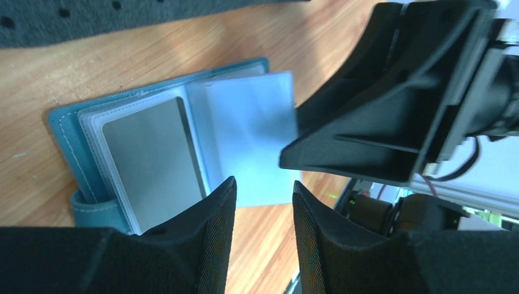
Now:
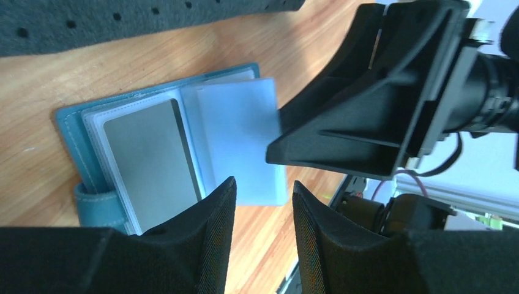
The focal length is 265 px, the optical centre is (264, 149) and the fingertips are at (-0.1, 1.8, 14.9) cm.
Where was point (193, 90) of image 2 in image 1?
[200, 87]
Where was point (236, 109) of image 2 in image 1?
[247, 108]
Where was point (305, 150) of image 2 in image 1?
[319, 155]
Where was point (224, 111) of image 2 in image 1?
[233, 111]
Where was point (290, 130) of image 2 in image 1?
[305, 135]
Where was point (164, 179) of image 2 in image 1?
[169, 185]
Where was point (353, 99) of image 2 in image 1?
[371, 103]
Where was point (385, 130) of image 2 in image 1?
[402, 135]
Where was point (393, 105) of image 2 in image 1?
[411, 108]
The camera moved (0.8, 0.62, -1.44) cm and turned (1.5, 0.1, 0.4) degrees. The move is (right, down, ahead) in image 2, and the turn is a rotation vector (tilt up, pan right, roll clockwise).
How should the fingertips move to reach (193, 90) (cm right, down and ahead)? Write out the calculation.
In image 1: (200, 87)
Lens distortion: small
Without the rotation = (200, 87) rotated by (-1.5, -0.1, -0.4) degrees = (199, 95)
Parallax in x = 199 − 193 = 6 px, too small to triangulate
Depth by eye ≈ 18.4 cm
Right of the camera = (x − centre x) × depth / focal length = (193 − 264) × 18.4 / 265 = -4.9 cm
Down from the camera = (y − centre y) × depth / focal length = (90 − 149) × 18.4 / 265 = -4.1 cm
From the fingertips = (right, down, depth) − fingertips = (-4.9, -4.1, 18.4) − (-0.1, 1.8, 14.9) = (-4.8, -5.9, 3.5) cm
Would the fingertips close on that exact spot? no
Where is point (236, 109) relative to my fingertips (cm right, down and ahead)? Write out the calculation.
In image 1: (247, 108)
Lens distortion: small
Without the rotation = (247, 108) rotated by (-1.5, -0.1, -0.4) degrees = (246, 115)
Parallax in x = 246 − 236 = 10 px
Pixels from centre = 246 − 264 = -18 px
Depth = (focal length × move right − pixels from centre × move ahead) / parallax = (265 × 0.8 − (-18) × (-1.44)) / 10 = (212 − 25.92) / 10 = 186.08 / 10 = 18.6 cm
Right of the camera = (x − centre x) × depth / focal length = (236 − 264) × 18.6 / 265 = -2.0 cm
Down from the camera = (y − centre y) × depth / focal length = (109 − 149) × 18.6 / 265 = -2.8 cm
From the fingertips = (right, down, depth) − fingertips = (-2.0, -2.8, 18.6) − (-0.1, 1.8, 14.9) = (-1.9, -4.6, 3.7) cm
Would the fingertips close on that exact spot? no
